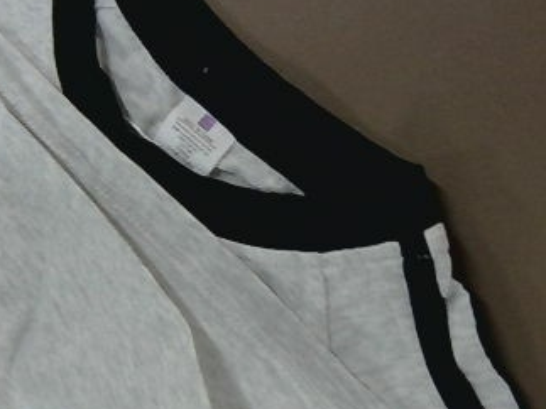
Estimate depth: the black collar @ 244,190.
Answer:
The depth is 28.9 cm.
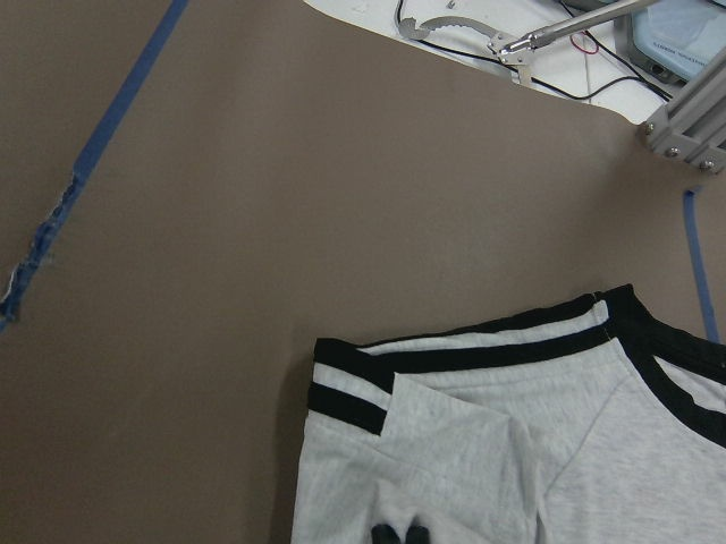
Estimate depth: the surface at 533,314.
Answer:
The depth is 32.4 cm.
